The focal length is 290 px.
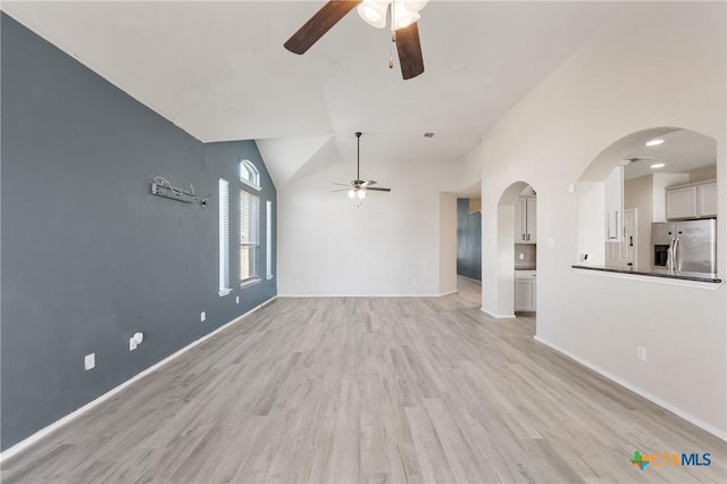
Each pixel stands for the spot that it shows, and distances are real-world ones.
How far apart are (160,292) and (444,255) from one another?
6.10m

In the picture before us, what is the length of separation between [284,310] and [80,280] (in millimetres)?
3804

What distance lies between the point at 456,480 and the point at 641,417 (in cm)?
167

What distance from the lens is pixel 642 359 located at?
250 cm

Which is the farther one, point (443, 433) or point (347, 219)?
point (347, 219)

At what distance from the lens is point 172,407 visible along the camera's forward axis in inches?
92.7

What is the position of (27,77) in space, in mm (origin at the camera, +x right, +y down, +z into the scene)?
(-2218, -1084, 1917)

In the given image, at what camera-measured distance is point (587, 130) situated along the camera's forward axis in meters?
3.03

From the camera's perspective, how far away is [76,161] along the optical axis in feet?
7.34

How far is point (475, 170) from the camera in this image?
6188 mm

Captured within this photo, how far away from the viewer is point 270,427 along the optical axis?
2.08m

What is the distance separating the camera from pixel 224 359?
334cm

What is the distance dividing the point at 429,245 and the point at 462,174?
1911mm

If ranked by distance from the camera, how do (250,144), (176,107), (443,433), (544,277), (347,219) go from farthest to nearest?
(347,219), (250,144), (544,277), (176,107), (443,433)

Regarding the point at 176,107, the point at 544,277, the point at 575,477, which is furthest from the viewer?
the point at 544,277

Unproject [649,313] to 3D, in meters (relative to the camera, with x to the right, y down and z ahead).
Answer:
(2.42, 0.60, 2.46)

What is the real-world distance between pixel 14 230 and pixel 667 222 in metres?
9.78

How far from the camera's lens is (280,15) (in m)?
2.32

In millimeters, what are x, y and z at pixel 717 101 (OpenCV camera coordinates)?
(2383, -945, 1954)

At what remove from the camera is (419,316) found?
5344mm

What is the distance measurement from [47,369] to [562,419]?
3702mm

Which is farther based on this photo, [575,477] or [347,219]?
[347,219]

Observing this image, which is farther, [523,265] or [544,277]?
[523,265]
